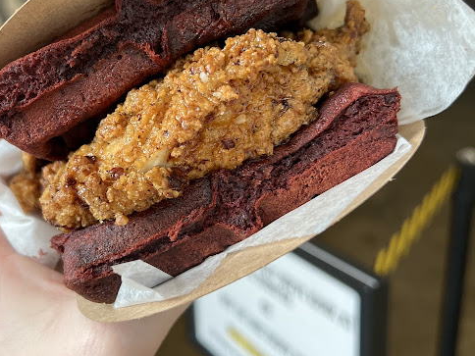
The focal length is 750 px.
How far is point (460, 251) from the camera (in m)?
0.324
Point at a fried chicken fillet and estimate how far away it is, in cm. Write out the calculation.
Location: (196, 122)
Edges: (28, 207), (367, 27)
Apparent size = √((367 − 28)² + (207 − 27)²) = 384 px
True size ≈ 11.5 cm
Distance = focal length × true size ÷ apparent size = 750 × 11.5 ÷ 384 = 22.5 cm
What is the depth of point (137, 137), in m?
0.222
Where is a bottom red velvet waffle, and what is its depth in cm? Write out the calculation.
Location: (237, 195)
Edges: (67, 283), (396, 113)
Apparent size = √((396 − 67)² + (283 − 113)²) = 370 px
True size ≈ 11.4 cm
Distance = focal length × true size ÷ apparent size = 750 × 11.4 ÷ 370 = 23.1 cm
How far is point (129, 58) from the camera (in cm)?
22.8
